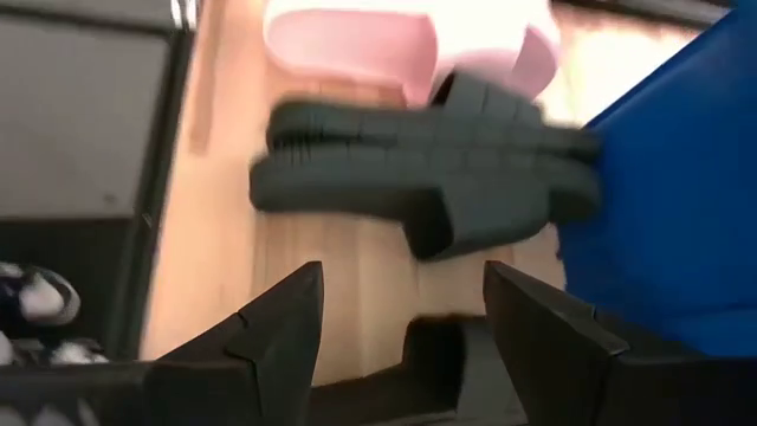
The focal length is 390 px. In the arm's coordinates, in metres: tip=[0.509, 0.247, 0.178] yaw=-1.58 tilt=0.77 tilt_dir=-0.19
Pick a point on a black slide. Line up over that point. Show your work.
Black slide: at (474, 197)
Going straight down, the gripper lands at: (347, 332)
Gap right in the image ≈ 0.066 m
Gap up in the image ≈ 0.074 m
Image right, in the arm's axes = (cos(yaw), sin(yaw)) = (cos(-1.58), sin(-1.58)) = (-0.009, -1.000)
Image up, in the arm's axes = (-sin(yaw), cos(yaw)) = (1.000, -0.009)
Move = gap right × image right + gap up × image up = 0.066 × (-0.009, -1.000) + 0.074 × (1.000, -0.009) = (0.073, -0.067) m
Goal = tip + move = (0.509, 0.247) + (0.073, -0.067) = (0.582, 0.180) m
Distance to move = √(0.073² + (-0.067)²) = 0.099 m
Lined up before the move (within 0.02 m)? 0.099 ≥ 0.02, so no
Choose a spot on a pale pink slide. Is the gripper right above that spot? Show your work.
Pale pink slide: at (385, 42)
Going straight down, the gripper lands at: (347, 332)
Gap right in the image ≈ 0.017 m
Gap up in the image ≈ 0.218 m
Image right, in the arm's axes = (cos(yaw), sin(yaw)) = (cos(-1.58), sin(-1.58)) = (-0.009, -1.000)
Image up, in the arm's axes = (-sin(yaw), cos(yaw)) = (1.000, -0.009)
Move = gap right × image right + gap up × image up = 0.017 × (-0.009, -1.000) + 0.218 × (1.000, -0.009) = (0.218, -0.019) m
Goal = tip + move = (0.509, 0.247) + (0.218, -0.019) = (0.727, 0.228) m
Distance to move = √(0.218² + (-0.019)²) = 0.219 m
Lined up (within 0.02 m)? 0.219 ≥ 0.02, so no
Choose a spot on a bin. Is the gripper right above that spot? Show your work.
Bin: at (660, 258)
Going straight down, the gripper lands at: (347, 332)
Gap right in the image ≈ 0.182 m
Gap up in the image ≈ 0.040 m
Image right, in the arm's axes = (cos(yaw), sin(yaw)) = (cos(-1.58), sin(-1.58)) = (-0.009, -1.000)
Image up, in the arm's axes = (-sin(yaw), cos(yaw)) = (1.000, -0.009)
Move = gap right × image right + gap up × image up = 0.182 × (-0.009, -1.000) + 0.040 × (1.000, -0.009) = (0.038, -0.182) m
Goal = tip + move = (0.509, 0.247) + (0.038, -0.182) = (0.547, 0.065) m
Distance to move = √(0.038² + (-0.182)²) = 0.186 m
Lined up (within 0.02 m)? 0.186 ≥ 0.02, so no
